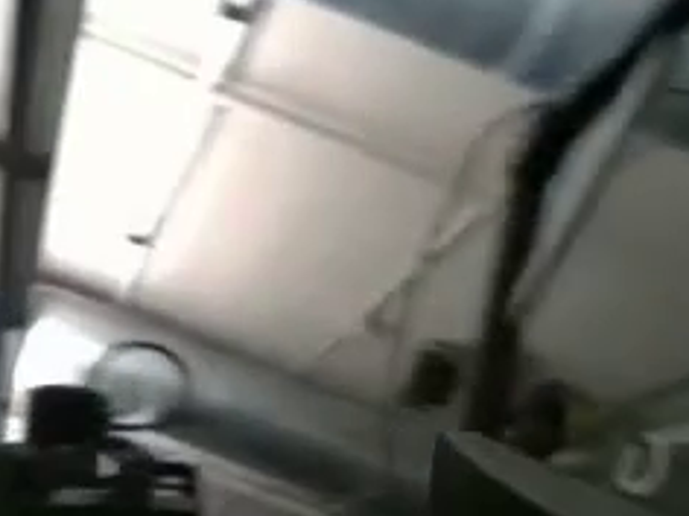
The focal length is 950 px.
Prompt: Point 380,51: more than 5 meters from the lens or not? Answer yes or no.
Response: No

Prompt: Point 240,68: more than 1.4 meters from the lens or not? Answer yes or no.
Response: Yes

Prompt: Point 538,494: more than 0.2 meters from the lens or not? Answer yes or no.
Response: No

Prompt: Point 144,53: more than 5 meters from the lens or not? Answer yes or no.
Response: No

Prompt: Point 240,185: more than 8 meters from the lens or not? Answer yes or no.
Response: No

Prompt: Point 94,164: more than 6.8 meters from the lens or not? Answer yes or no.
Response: No

